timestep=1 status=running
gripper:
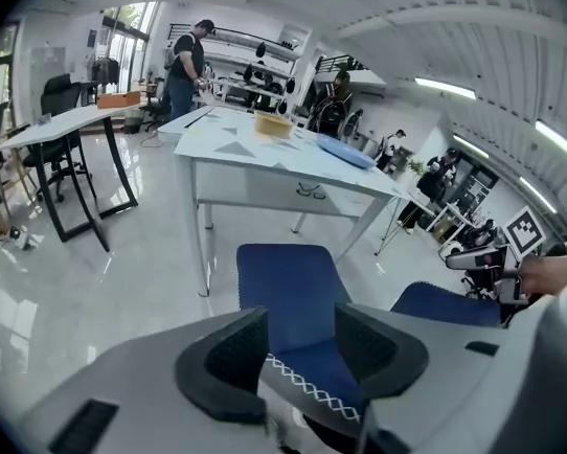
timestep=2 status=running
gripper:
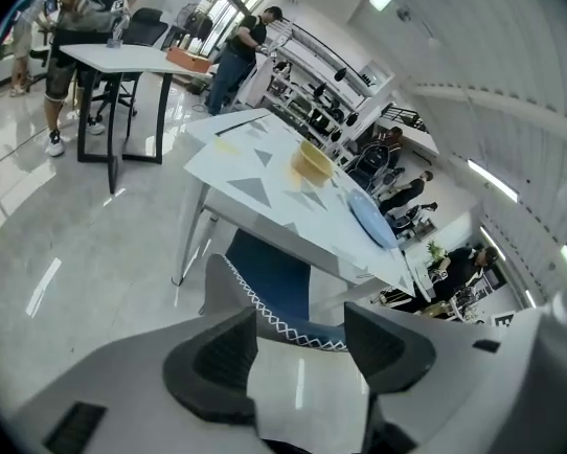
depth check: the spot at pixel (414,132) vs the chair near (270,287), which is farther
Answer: Of the two, the spot at pixel (414,132) and the chair near (270,287), the farther is the spot at pixel (414,132).
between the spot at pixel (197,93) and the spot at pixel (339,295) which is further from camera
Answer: Of the pair the spot at pixel (197,93) and the spot at pixel (339,295), the one farther out is the spot at pixel (197,93).
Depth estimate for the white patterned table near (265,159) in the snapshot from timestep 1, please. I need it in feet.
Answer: The distance from the camera to the white patterned table near (265,159) in the snapshot from timestep 1 is 0.9 feet.
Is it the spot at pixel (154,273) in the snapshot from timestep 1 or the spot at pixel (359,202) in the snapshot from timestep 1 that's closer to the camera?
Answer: For the spot at pixel (154,273) in the snapshot from timestep 1 versus the spot at pixel (359,202) in the snapshot from timestep 1, closer to the camera is the spot at pixel (154,273) in the snapshot from timestep 1.
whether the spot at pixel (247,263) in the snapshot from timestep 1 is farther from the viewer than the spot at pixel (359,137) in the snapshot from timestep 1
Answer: no
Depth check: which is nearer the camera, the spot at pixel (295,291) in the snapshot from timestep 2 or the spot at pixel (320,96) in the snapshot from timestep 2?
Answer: Of the spot at pixel (295,291) in the snapshot from timestep 2 and the spot at pixel (320,96) in the snapshot from timestep 2, nearest the camera position is the spot at pixel (295,291) in the snapshot from timestep 2.
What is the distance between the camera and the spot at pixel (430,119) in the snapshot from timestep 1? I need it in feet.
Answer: The spot at pixel (430,119) in the snapshot from timestep 1 has a depth from the camera of 8.3 feet.
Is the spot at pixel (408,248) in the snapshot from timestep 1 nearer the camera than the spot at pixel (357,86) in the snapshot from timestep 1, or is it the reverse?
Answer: Measured from the camera, the closer of the spot at pixel (408,248) in the snapshot from timestep 1 and the spot at pixel (357,86) in the snapshot from timestep 1 is the spot at pixel (408,248) in the snapshot from timestep 1.
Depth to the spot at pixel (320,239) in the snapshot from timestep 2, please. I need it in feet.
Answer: The camera's distance to the spot at pixel (320,239) in the snapshot from timestep 2 comes out to 0.9 feet.
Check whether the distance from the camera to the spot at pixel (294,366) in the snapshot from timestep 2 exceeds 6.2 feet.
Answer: no
